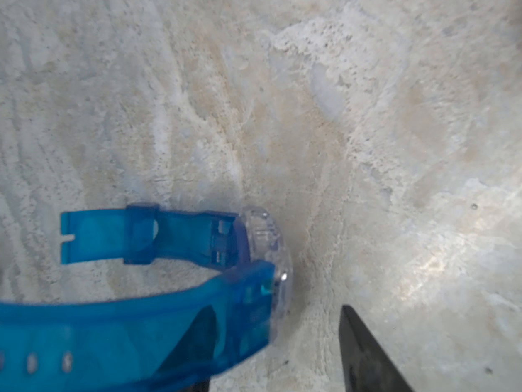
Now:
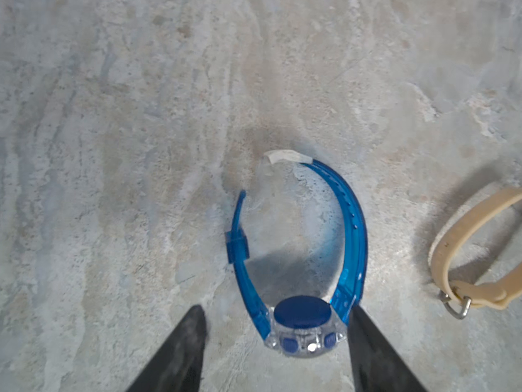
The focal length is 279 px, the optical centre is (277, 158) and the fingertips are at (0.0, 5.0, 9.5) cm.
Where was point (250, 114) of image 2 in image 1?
[185, 6]
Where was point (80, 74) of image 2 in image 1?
[9, 78]
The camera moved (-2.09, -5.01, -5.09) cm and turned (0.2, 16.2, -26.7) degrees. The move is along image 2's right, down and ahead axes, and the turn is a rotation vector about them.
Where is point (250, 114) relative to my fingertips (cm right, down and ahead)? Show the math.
Same point in image 1: (185, 6)
Lens distortion: small
Without the rotation = (185, 6) rotated by (-0.2, -16.2, 26.7) degrees = (182, -55)
Parallax in y = -55 − 114 = -169 px
Pixels from centre = -55 − 158 = -213 px
Depth = (focal length × move down − pixels from centre × move ahead) ÷ parallax = (279 × (-5.01) − (-213) × (-5.09)) ÷ (-169) = (-1397.79 − 1084.17) ÷ (-169) = -2481.96 ÷ (-169) = 14.7 cm
Right of the camera ≈ -1.4 cm
Down from the camera ≈ -2.1 cm
From the fingertips = (right, down, depth) − fingertips = (-1.4, -2.1, 14.7) − (0.0, 5.0, 9.5) = (-1.4, -7.1, 5.2) cm
Between the fingers? no
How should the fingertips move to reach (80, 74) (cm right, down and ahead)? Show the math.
Same point in image 1: (9, 78)
Lens distortion: small
Without the rotation = (9, 78) rotated by (-0.2, -16.2, 26.7) degrees = (-95, -129)
Parallax in y = -129 − 74 = -203 px
Pixels from centre = -129 − 158 = -287 px
Depth = (focal length × move down − pixels from centre × move ahead) ÷ parallax = (279 × (-5.01) − (-287) × (-5.09)) ÷ (-203) = (-1397.79 − 1460.83) ÷ (-203) = -2858.62 ÷ (-203) = 14.1 cm
Right of the camera ≈ -10.0 cm
Down from the camera ≈ -4.0 cm
From the fingertips = (right, down, depth) − fingertips = (-10.0, -4.0, 14.1) − (0.0, 5.0, 9.5) = (-10.0, -9.0, 4.6) cm
Between the fingers? no
